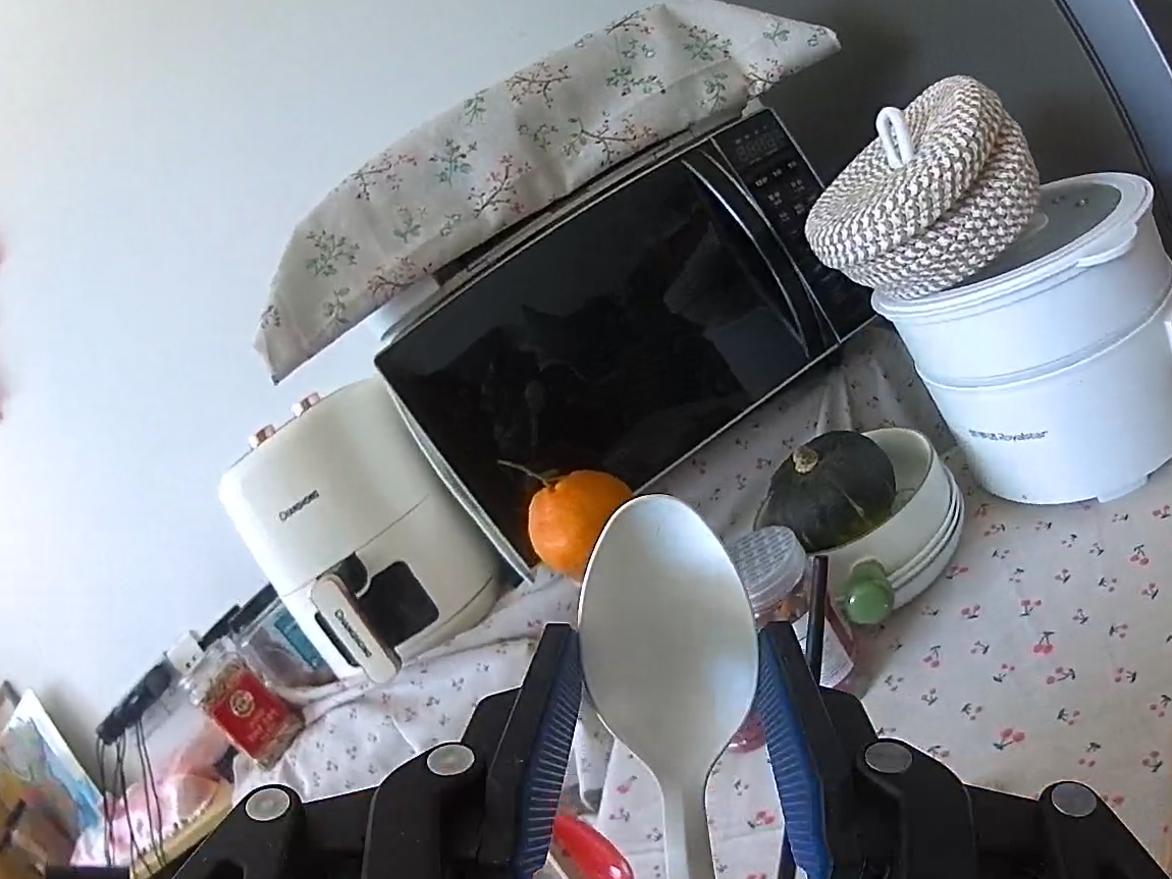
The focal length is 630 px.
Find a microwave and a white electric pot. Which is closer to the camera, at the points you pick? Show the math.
Microwave: at (642, 314), depth ≈ 54.8 cm
White electric pot: at (1055, 365), depth ≈ 32.3 cm
Comparison: 32.3 < 54.8
Answer: white electric pot
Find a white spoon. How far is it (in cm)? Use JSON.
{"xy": [664, 617], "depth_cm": 12.6}
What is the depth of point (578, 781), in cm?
59.8
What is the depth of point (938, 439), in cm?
63.8
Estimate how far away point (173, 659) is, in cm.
76.2
